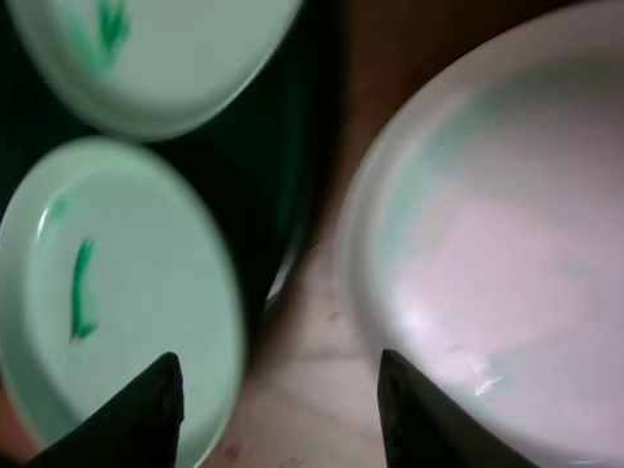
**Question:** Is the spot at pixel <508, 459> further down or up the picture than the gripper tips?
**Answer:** Down

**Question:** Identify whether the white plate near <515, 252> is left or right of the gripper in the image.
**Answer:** Right

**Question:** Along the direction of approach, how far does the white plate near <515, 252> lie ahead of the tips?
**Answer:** 7.7 cm

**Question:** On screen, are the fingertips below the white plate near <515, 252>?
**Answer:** Yes

